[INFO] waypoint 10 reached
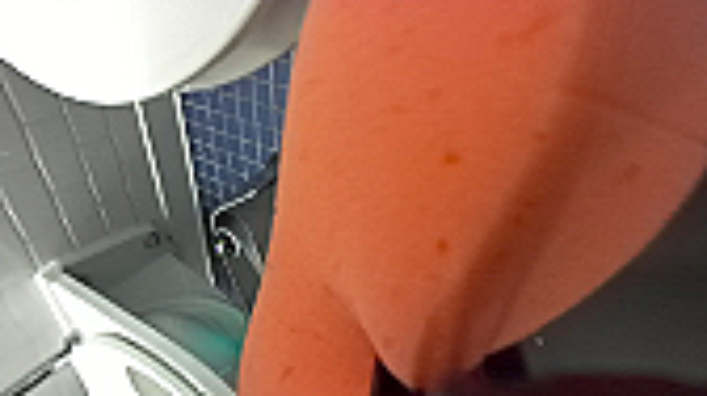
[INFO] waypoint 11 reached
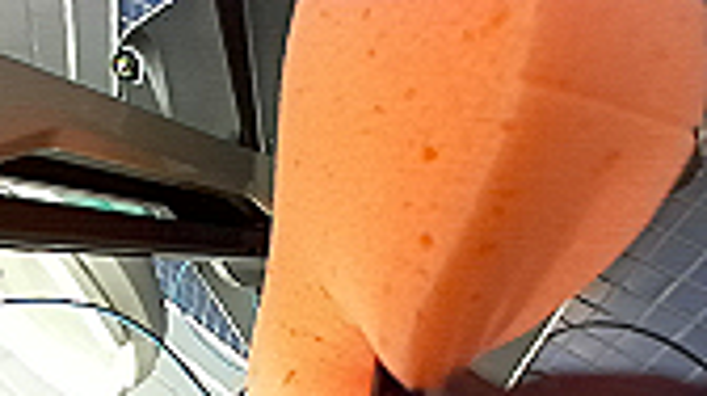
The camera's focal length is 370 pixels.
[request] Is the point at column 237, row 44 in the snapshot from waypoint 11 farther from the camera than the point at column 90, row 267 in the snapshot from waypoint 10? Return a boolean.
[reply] false
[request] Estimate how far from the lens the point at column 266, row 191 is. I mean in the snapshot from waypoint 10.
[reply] 52.0 cm
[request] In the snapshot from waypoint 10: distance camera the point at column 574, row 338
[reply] 36.7 cm
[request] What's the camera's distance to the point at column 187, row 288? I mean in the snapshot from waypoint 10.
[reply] 99.1 cm
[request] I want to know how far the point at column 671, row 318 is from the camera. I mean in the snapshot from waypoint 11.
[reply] 59.5 cm
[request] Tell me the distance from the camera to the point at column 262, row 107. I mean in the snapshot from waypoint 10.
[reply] 83.1 cm
